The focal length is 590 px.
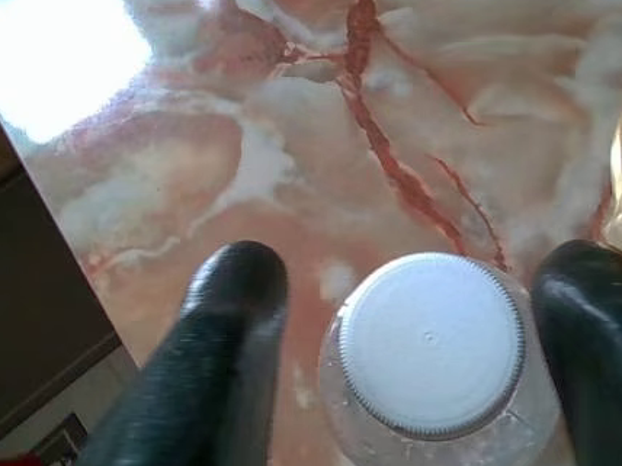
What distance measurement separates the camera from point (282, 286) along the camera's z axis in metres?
0.108

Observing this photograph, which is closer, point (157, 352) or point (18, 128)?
point (157, 352)

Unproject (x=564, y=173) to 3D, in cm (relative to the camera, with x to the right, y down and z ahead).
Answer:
(10.3, -2.4, 23.4)

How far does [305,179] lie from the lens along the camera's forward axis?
0.262 meters

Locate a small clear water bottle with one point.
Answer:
(435, 373)

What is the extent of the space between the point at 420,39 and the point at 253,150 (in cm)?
9.3

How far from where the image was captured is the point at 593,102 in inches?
9.56

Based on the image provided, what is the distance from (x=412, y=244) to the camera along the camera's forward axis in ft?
0.779

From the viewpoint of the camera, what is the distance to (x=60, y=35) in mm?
336

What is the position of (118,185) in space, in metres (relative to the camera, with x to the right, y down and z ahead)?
(-0.088, -0.022, 0.285)

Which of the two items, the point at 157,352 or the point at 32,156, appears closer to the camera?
the point at 157,352

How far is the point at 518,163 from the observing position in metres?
0.240

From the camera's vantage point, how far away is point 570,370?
8.8 centimetres

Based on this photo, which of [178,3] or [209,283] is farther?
[178,3]

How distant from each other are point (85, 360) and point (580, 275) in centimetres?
108.4

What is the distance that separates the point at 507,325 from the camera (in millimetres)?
97

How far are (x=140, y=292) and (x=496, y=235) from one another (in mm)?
151

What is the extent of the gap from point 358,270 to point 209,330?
161mm
